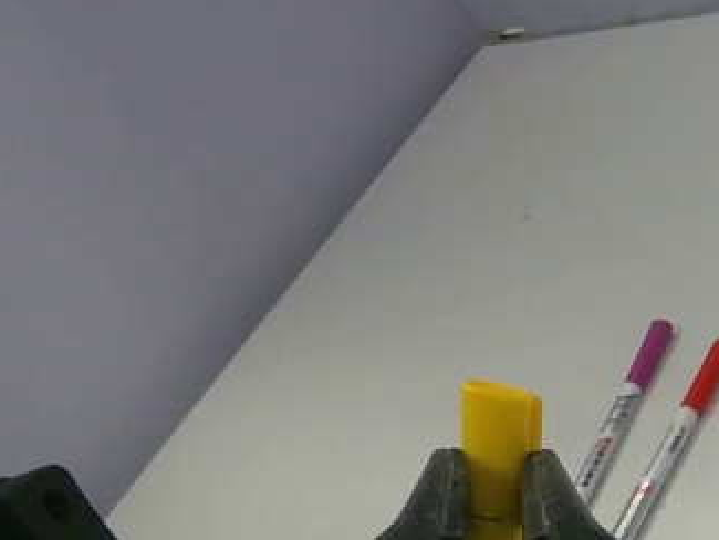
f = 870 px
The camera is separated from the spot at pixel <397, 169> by 81.2 cm.
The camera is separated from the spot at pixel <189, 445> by 71.0 cm.
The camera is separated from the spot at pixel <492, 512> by 13.3 cm.
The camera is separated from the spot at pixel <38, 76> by 70.6 cm.
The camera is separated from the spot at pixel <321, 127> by 83.3 cm.
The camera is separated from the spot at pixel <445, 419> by 52.6 cm.
